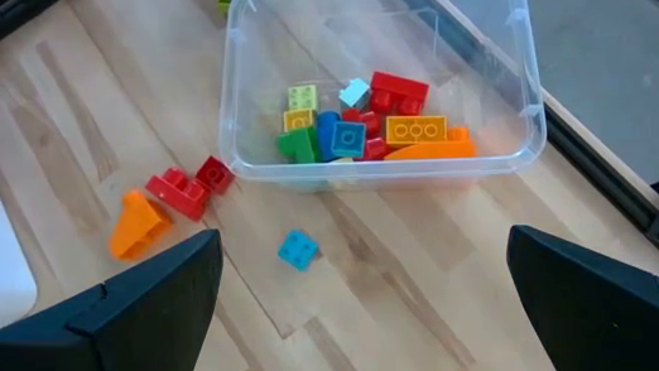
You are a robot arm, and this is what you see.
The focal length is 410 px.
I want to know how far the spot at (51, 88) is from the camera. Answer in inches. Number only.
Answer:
22
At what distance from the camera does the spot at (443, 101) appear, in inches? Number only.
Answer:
19
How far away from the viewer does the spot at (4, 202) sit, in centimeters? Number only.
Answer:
51
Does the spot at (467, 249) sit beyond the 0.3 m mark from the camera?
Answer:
yes
